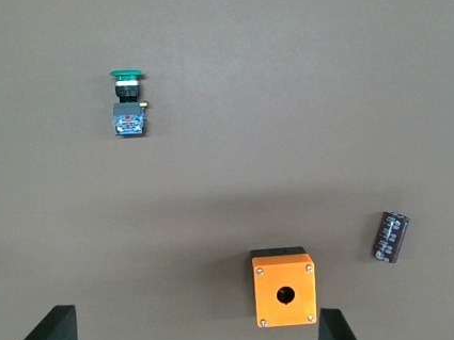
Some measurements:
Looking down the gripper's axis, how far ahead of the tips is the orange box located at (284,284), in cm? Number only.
31.7

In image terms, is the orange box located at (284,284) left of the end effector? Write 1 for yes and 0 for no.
0

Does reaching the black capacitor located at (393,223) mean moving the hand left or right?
right

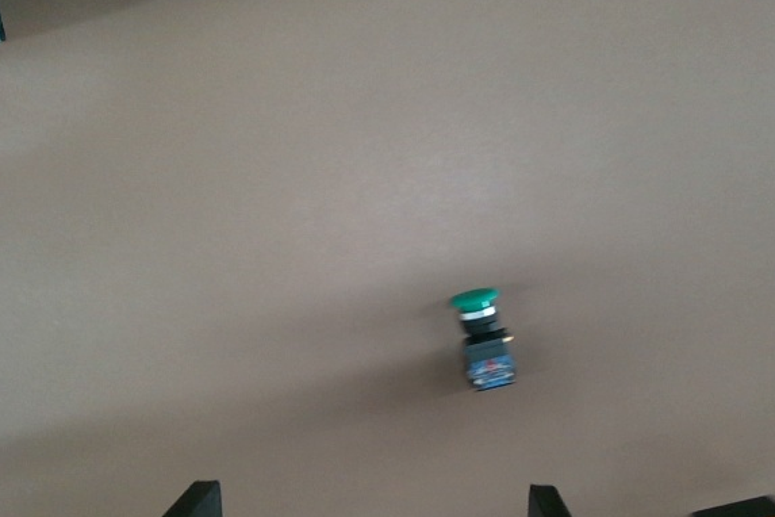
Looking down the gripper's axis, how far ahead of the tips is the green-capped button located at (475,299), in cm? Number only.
25.6

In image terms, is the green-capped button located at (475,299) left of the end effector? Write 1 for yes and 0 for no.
0

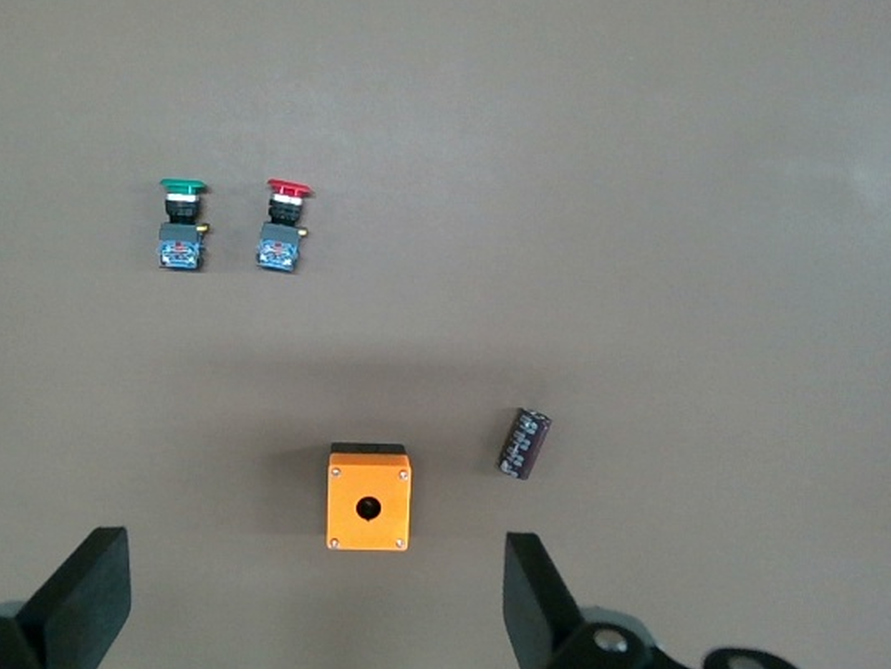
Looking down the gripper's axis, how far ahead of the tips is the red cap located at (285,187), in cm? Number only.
41.9

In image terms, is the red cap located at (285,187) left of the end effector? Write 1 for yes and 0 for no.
1

